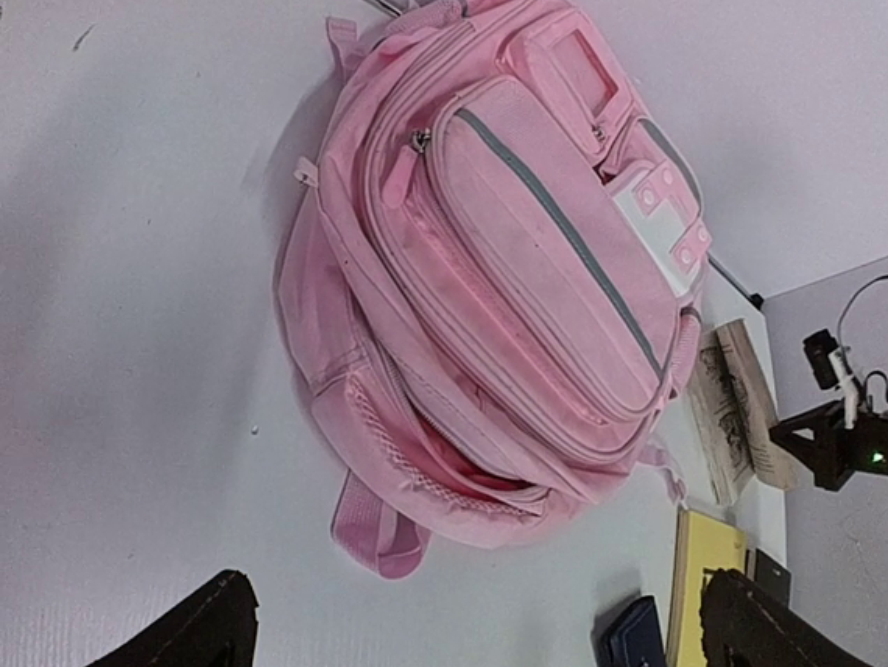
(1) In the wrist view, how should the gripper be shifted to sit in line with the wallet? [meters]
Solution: right by 0.113 m and down by 0.284 m
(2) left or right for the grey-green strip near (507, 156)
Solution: right
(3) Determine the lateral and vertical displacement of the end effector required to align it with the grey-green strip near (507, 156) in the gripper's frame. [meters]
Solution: right by 0.010 m and up by 0.056 m
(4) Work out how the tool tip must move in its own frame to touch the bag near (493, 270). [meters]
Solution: right by 0.003 m, up by 0.007 m and forward by 0.177 m
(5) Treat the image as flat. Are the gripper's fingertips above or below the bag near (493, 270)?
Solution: below
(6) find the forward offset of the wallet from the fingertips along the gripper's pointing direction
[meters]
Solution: 0.151 m
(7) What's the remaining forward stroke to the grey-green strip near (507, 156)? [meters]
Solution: 0.223 m
